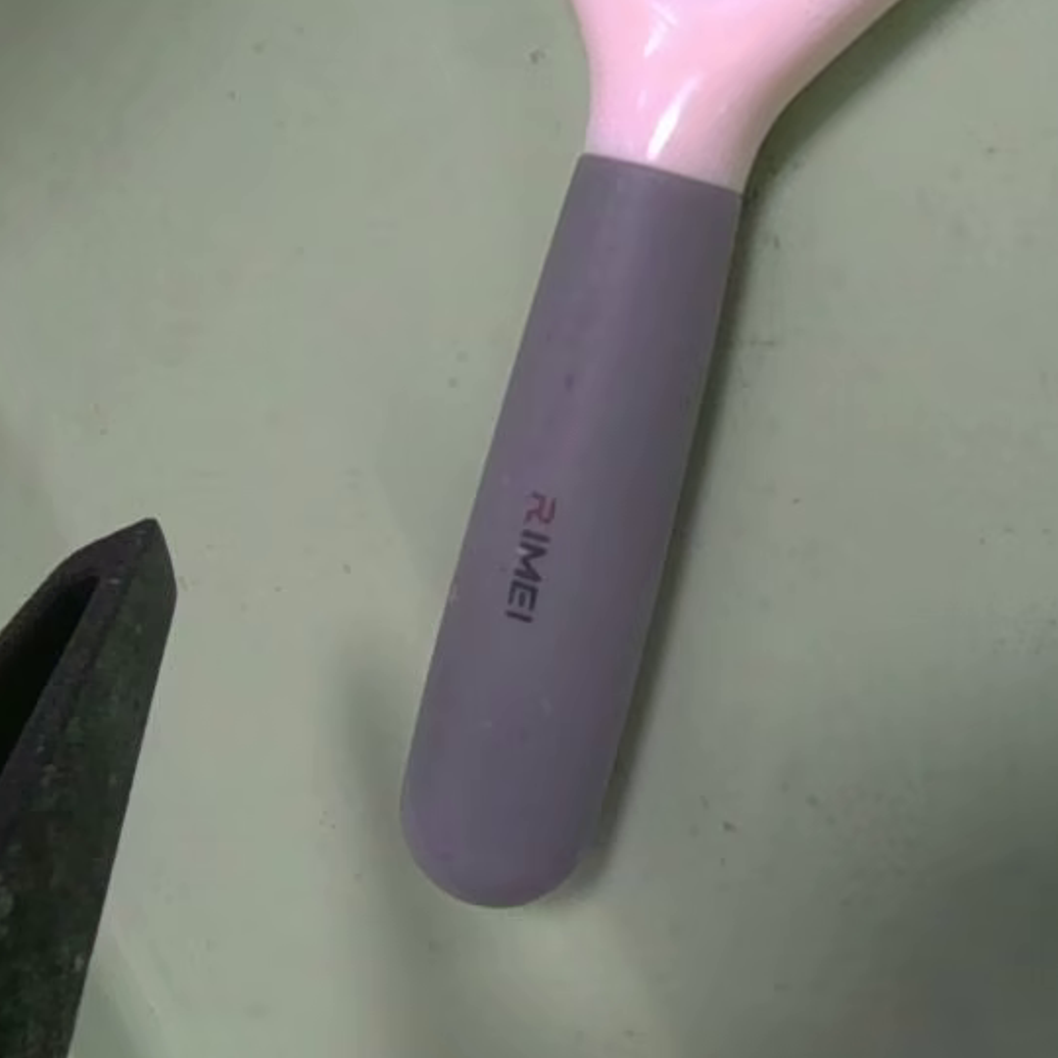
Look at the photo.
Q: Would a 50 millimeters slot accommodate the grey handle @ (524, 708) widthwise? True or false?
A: true
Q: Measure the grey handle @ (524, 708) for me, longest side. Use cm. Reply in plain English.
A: Physically, the grey handle @ (524, 708) is about 8.1 centimeters in length.
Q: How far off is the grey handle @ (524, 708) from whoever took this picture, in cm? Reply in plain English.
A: The grey handle @ (524, 708) lies at roughly 13.5 centimeters from the camera.
